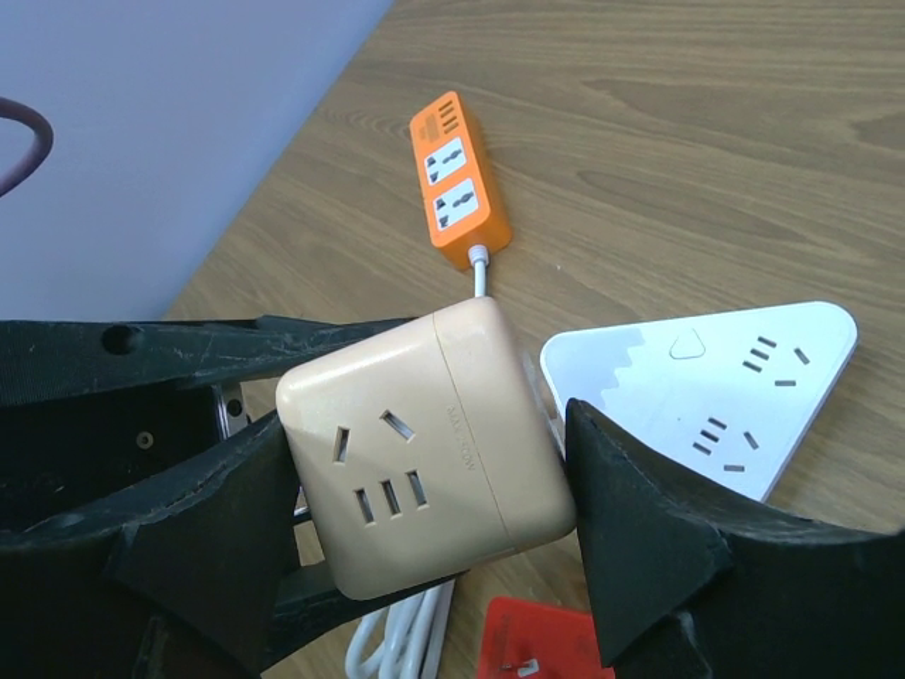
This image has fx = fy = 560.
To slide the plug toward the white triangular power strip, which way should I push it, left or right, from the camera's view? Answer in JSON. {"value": "right"}
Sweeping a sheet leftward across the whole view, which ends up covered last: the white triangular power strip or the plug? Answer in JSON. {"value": "the plug"}
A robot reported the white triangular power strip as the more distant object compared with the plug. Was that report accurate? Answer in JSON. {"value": "yes"}
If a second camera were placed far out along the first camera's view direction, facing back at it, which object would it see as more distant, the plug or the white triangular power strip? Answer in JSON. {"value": "the plug"}
